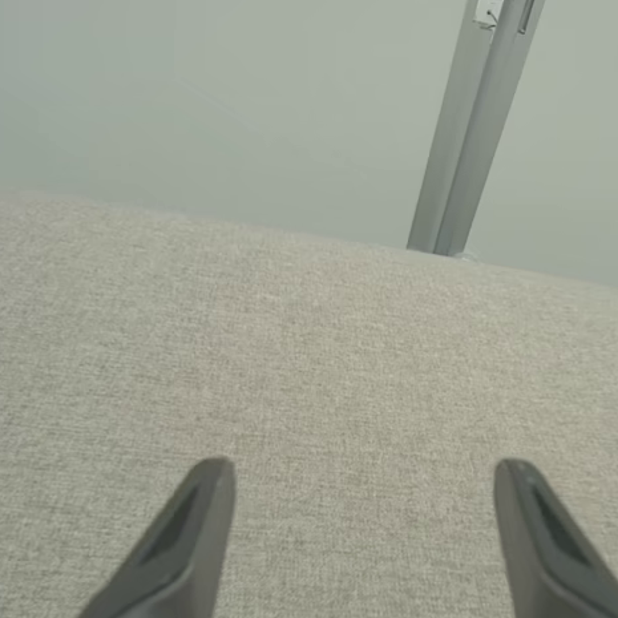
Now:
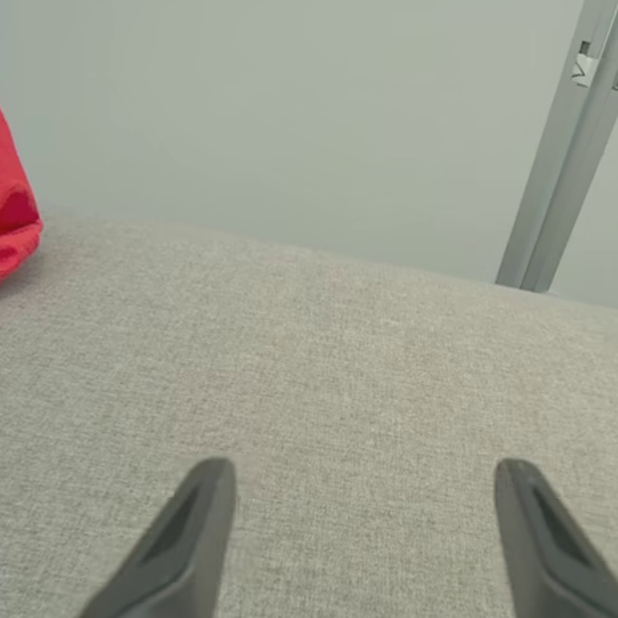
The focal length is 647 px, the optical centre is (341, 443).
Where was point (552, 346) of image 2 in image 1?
[452, 316]
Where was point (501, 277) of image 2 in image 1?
[414, 238]
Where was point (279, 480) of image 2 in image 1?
[112, 503]
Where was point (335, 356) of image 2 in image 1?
[197, 342]
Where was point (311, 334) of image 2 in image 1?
[171, 316]
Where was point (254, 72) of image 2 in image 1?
[127, 17]
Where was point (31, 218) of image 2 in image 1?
out of view
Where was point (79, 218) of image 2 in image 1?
out of view
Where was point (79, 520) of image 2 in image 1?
out of view
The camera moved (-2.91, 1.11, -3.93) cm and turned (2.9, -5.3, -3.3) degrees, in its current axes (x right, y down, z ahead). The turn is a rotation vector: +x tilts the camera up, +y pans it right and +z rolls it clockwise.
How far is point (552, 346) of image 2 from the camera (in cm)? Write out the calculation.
Match in image 1: (452, 316)
Lens distortion: small
Without the rotation = (452, 316) rotated by (-2.9, 5.3, 3.3) degrees = (520, 356)
Parallax in x = 520 - 552 = -32 px
Pixels from centre = 520 - 341 = 179 px
Depth = (focal length * move right - pixels from centre * move ahead) / parallax = (647 * (-2.91) - 179 * (-3.93)) / (-32) = (-1882.77 - (-703.47)) / (-32) = -1179.3 / (-32) = 36.9 cm
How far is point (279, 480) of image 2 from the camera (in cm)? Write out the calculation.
Match in image 1: (112, 503)
Lens distortion: small
Without the rotation = (112, 503) rotated by (-2.9, 5.3, 3.3) degrees = (172, 523)
Parallax in x = 172 - 279 = -107 px
Pixels from centre = 172 - 341 = -169 px
Depth = (focal length * move right - pixels from centre * move ahead) / parallax = (647 * (-2.91) - (-169) * (-3.93)) / (-107) = (-1882.77 - 664.17) / (-107) = -2546.94 / (-107) = 23.8 cm
